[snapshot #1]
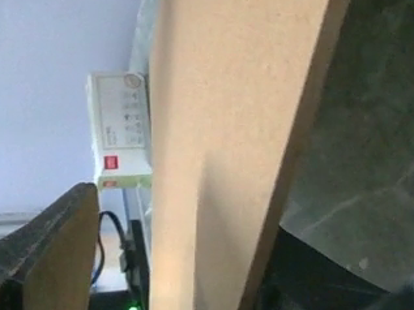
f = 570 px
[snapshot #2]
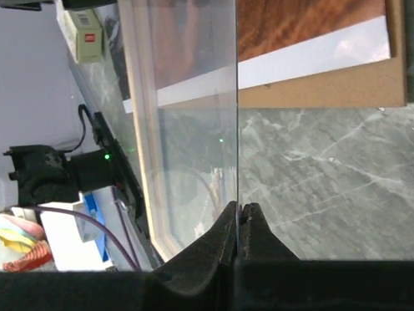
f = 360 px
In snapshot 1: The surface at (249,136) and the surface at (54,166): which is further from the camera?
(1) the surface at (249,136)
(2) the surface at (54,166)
2
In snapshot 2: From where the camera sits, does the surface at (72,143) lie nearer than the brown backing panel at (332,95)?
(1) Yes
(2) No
2
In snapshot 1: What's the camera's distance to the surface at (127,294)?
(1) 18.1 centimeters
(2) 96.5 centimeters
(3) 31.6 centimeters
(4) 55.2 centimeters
4
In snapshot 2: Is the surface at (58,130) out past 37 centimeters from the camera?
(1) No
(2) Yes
2
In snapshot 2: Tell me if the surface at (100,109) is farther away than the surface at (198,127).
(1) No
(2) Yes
2
